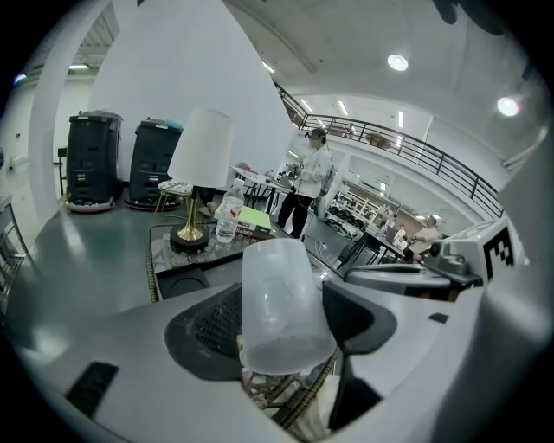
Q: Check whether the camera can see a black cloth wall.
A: No.
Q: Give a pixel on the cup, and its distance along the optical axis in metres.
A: [281, 303], 0.064 meters
